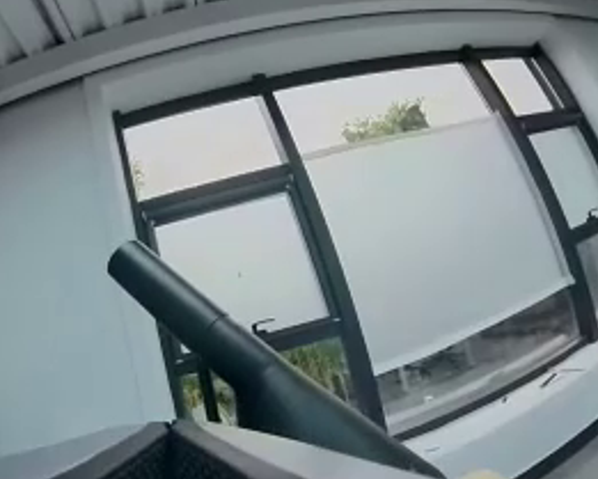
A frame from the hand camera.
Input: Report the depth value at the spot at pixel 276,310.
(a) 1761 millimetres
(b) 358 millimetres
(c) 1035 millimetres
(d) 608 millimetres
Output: (a) 1761 millimetres
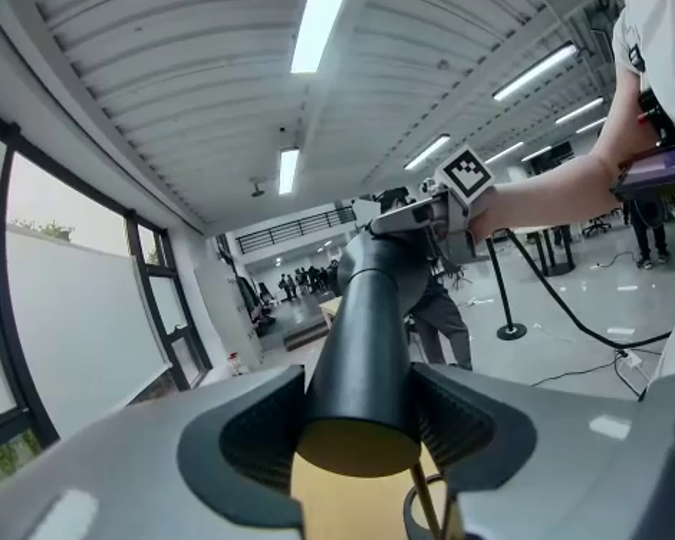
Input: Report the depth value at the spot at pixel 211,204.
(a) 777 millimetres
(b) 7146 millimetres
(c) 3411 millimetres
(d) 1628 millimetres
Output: (c) 3411 millimetres
